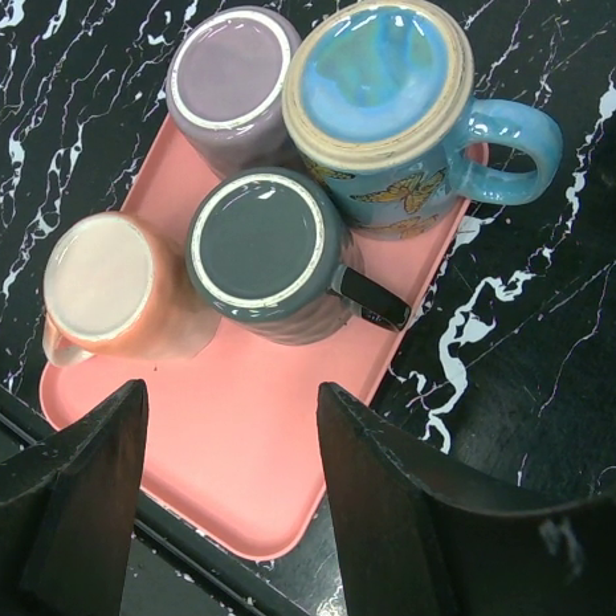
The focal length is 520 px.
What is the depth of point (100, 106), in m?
0.421
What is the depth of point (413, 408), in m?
0.311
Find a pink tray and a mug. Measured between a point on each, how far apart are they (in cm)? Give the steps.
Pink tray: at (233, 453), depth ≈ 34.1 cm
Mug: at (383, 111), depth ≈ 22.0 cm
Offset across the image ≈ 18.7 cm
Depth offset = 34.1 - 22.0 = 12.1 cm
Straight-line distance = √(offset across the image² + depth offset²) = √(18.7² + 12.1²) = 22.3 cm
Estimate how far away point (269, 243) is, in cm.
26.1
